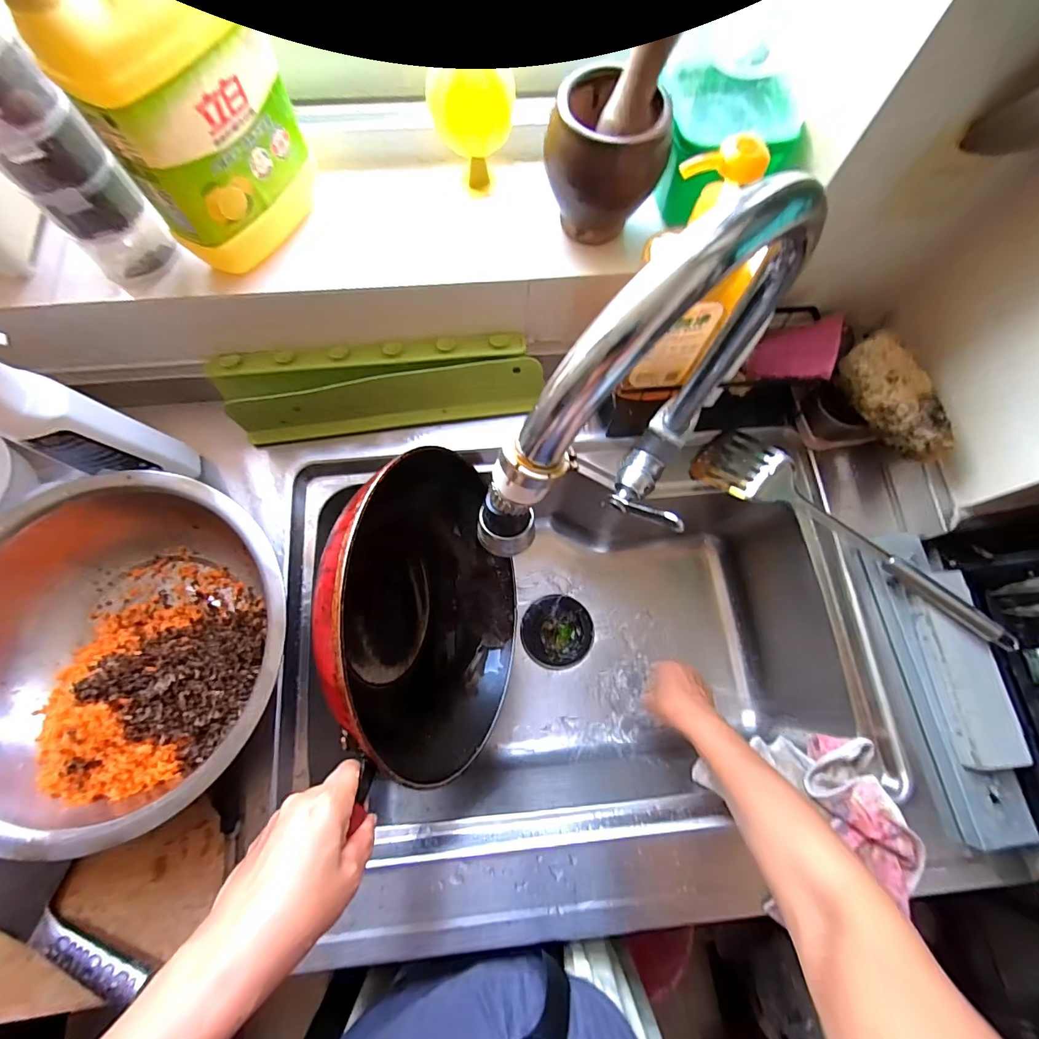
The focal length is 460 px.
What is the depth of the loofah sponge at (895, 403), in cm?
48.5
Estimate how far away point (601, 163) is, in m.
0.380
